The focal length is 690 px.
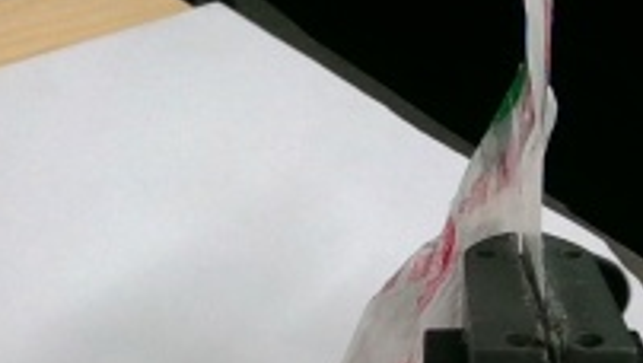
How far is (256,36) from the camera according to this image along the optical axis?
0.632 metres

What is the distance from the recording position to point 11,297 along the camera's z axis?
0.375 m

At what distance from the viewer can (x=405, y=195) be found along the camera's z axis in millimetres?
520

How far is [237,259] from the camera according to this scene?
43.2 centimetres

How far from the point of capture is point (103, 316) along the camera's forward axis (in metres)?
0.379

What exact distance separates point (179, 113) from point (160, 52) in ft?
0.243

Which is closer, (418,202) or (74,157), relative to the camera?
(74,157)

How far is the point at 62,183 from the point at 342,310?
0.180 m

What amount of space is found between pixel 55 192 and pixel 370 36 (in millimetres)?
1276

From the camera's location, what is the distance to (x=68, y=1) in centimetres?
63.4

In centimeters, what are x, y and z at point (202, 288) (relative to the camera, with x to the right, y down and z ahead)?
(-6.5, 6.1, 40.8)

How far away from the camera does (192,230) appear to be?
1.445 feet

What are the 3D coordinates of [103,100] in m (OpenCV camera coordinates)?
(-0.143, -0.053, 0.512)

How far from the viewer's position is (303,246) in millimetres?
453

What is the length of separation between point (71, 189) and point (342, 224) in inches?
6.44

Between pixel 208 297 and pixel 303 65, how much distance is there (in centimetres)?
27.5

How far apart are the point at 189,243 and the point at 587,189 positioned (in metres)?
1.187

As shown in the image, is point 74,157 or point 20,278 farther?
point 74,157

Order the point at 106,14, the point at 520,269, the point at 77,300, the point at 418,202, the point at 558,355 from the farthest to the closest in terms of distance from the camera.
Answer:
the point at 106,14
the point at 418,202
the point at 77,300
the point at 520,269
the point at 558,355

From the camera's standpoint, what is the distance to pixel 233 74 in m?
0.578

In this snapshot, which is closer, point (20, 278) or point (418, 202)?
point (20, 278)

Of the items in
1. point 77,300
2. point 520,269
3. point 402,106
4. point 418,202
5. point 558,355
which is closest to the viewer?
point 558,355

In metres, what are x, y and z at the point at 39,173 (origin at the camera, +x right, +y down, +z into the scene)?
(-0.161, -0.003, 0.446)
